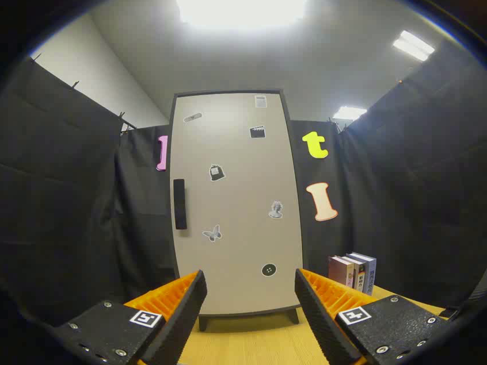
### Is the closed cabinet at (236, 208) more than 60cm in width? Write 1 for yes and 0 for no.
0

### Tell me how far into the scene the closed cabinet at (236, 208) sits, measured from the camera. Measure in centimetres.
49.3cm

